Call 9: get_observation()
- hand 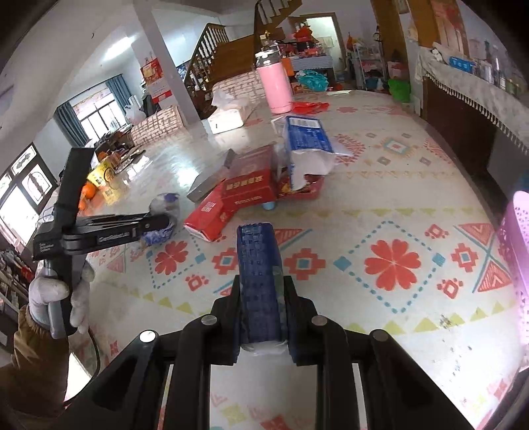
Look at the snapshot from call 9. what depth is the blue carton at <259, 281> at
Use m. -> 0.101
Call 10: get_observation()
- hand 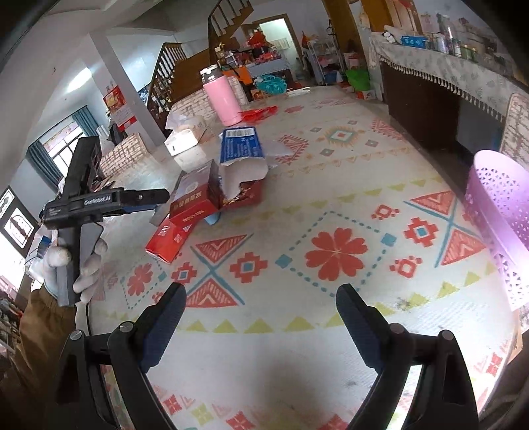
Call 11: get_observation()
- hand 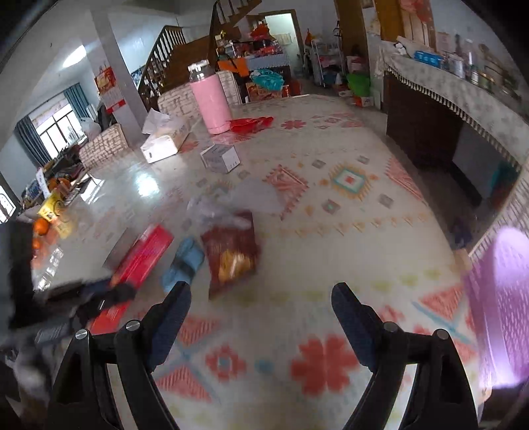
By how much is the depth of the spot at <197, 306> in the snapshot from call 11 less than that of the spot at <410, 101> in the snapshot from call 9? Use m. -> 1.628
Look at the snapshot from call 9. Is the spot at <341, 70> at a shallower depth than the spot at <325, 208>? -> Nope.
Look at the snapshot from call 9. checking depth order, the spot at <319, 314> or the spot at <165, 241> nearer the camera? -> spot at <319, 314>
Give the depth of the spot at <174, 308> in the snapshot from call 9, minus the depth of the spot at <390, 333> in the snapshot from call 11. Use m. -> 0.126
